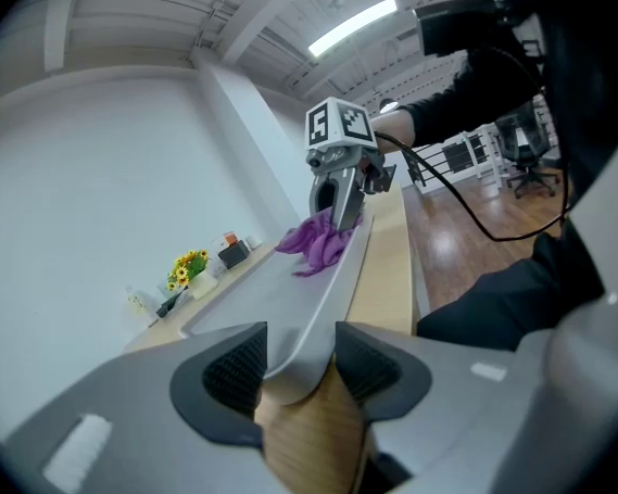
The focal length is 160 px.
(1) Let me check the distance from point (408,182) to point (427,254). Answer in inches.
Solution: Estimated: 118.0 in.
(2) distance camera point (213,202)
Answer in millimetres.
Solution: Depth: 994 mm.
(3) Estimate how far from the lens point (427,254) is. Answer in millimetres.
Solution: 1241 mm from the camera.
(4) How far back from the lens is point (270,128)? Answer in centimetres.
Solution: 129.6 cm or so.
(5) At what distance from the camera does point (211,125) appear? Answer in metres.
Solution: 1.078 m, roughly.
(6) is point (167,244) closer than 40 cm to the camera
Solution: Nope
